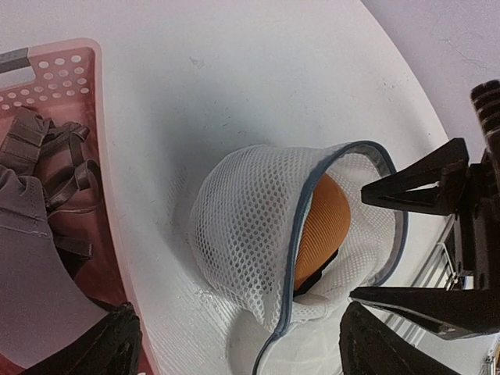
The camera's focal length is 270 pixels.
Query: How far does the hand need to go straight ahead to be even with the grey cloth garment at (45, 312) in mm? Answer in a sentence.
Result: The axial distance from the jaws to the grey cloth garment at (45, 312) is 12 millimeters.
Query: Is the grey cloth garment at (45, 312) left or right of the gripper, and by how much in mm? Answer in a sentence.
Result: The lateral offset of the grey cloth garment at (45, 312) from the gripper fingertips is 120 millimeters left.
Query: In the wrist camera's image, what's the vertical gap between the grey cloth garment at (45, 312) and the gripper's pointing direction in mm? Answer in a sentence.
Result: In the end effector's frame, the grey cloth garment at (45, 312)'s up/down displacement from the approach line is 35 millimeters down.
